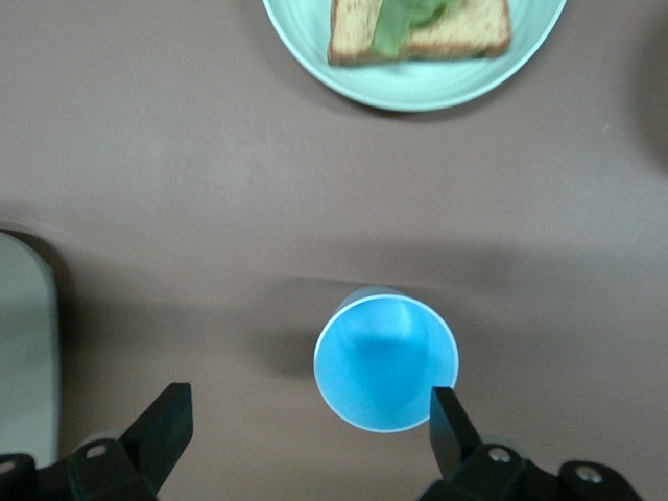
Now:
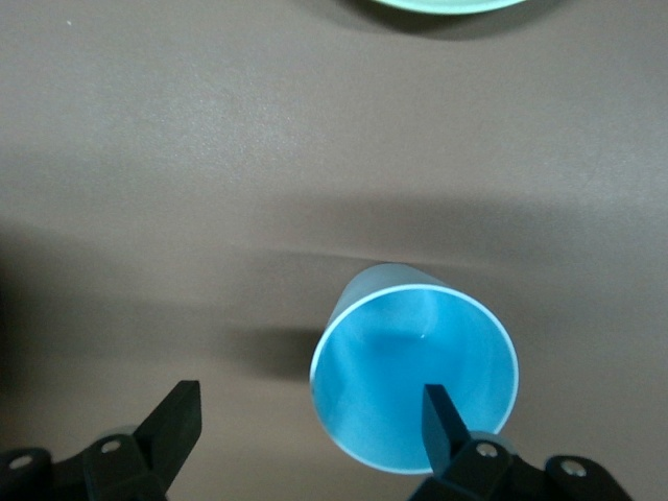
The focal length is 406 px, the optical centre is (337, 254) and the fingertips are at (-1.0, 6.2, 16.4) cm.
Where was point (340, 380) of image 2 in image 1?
[336, 370]
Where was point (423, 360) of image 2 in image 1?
[400, 359]
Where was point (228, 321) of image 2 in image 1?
[249, 330]
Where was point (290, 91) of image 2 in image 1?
[300, 158]
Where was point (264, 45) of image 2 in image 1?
[282, 126]
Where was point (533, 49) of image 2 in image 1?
[477, 130]
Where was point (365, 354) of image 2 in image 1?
[356, 355]
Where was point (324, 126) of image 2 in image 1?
[325, 183]
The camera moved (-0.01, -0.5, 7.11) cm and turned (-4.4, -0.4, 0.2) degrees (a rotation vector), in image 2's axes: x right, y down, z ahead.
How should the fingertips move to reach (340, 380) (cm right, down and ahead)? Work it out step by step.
In image 1: (336, 370)
Lens distortion: small
Without the rotation = (336, 370) rotated by (4.4, 0.4, -0.2) degrees = (339, 337)
Disparity in y = 337 - 380 = -43 px
Pixels from centre = 337 - 254 = 83 px
Depth = (focal length * move down - pixels from centre * move ahead) / disparity = (406 * (-0.5) - 83 * 7.11) / (-43) = (-203 - 590.13) / (-43) = -793.13 / (-43) = 18.4 cm
Right of the camera = (x - centre x) * depth / focal length = (340 - 337) * 18.4 / 406 = 0.1 cm
Down from the camera = (y - centre y) * depth / focal length = (380 - 254) * 18.4 / 406 = 5.7 cm
Offset = (right, down, depth) - fingertips = (0.1, 5.7, 18.4) - (-1.0, 6.2, 16.4) = (1.1, -0.5, 2.0) cm
Between the fingers? no
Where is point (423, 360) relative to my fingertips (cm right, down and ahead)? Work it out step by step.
In image 1: (400, 359)
Lens distortion: small
Without the rotation = (400, 359) rotated by (4.4, 0.4, -0.2) degrees = (402, 326)
Disparity in y = 326 - 360 = -34 px
Pixels from centre = 326 - 254 = 72 px
Depth = (focal length * move down - pixels from centre * move ahead) / disparity = (406 * (-0.5) - 72 * 7.11) / (-34) = (-203 - 511.92) / (-34) = -714.92 / (-34) = 21.0 cm
Right of the camera = (x - centre x) * depth / focal length = (423 - 337) * 21.0 / 406 = 4.4 cm
Down from the camera = (y - centre y) * depth / focal length = (360 - 254) * 21.0 / 406 = 5.5 cm
Offset = (right, down, depth) - fingertips = (4.4, 5.5, 21.0) - (-1.0, 6.2, 16.4) = (5.4, -0.7, 4.6) cm
Between the fingers? no
